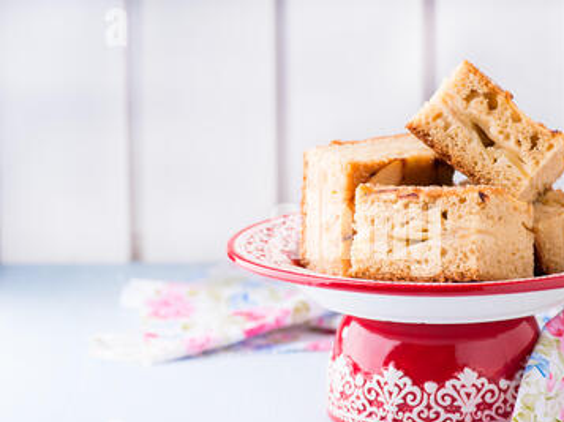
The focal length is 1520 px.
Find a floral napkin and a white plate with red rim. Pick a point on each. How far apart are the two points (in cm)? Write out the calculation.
Floral napkin: at (217, 320), depth ≈ 89.9 cm
White plate with red rim: at (436, 297), depth ≈ 66.4 cm
Difference across the image ≈ 11.9 cm
Depth difference = 89.9 − 66.4 = 23.5 cm
Distance = √(difference across the image² + depth difference²) = √(11.9² + 23.5²) = 26.3 cm
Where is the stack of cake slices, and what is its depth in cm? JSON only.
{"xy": [443, 214], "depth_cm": 67.1}
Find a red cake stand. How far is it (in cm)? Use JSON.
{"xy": [430, 335], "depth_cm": 70.7}
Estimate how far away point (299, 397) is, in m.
0.771
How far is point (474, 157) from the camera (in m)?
0.709
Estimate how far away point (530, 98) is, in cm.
109.8
